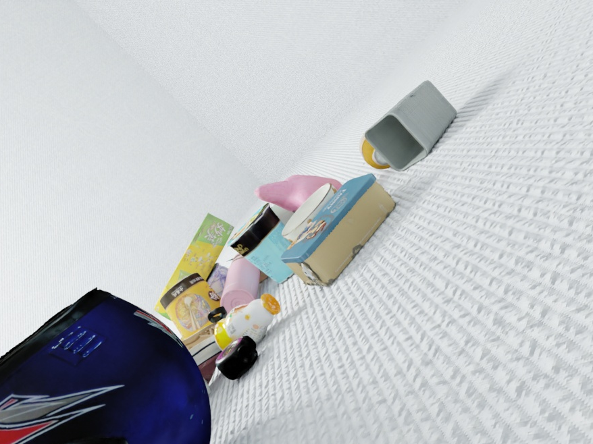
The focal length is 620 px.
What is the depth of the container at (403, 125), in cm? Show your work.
Endpoints: (371, 165), (445, 98)
True size ≈ 16.4 cm
Apparent size = √((445 − 371)² + (165 − 98)²) = 100 px
Depth = focal length × true size / apparent size = 620 × 16.4 / 100 = 101.7 cm
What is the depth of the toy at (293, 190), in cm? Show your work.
Endpoints: (267, 202), (336, 180)
True size ≈ 13.3 cm
Apparent size = √((336 − 267)² + (202 − 180)²) = 72 px
Depth = focal length × true size / apparent size = 620 × 13.3 / 72 = 114.5 cm
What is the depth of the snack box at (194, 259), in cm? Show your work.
Endpoints: (221, 219), (165, 318)
True size ≈ 25.0 cm
Apparent size = √((221 − 165)² + (318 − 219)²) = 114 px
Depth = focal length × true size / apparent size = 620 × 25.0 / 114 = 136.0 cm
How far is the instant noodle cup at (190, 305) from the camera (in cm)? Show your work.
Endpoints: (170, 320), (213, 289)
True size ≈ 10.2 cm
Apparent size = √((213 − 170)² + (320 − 289)²) = 53 px
Depth = focal length × true size / apparent size = 620 × 10.2 / 53 = 119.3 cm
